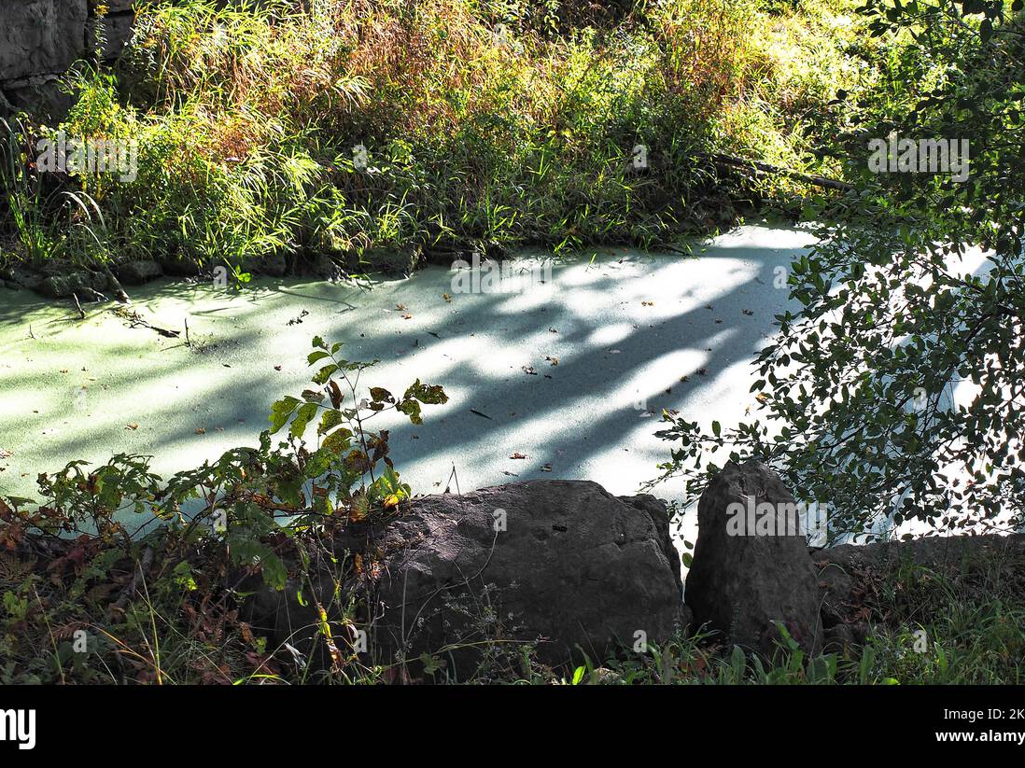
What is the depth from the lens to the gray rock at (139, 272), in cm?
565.2
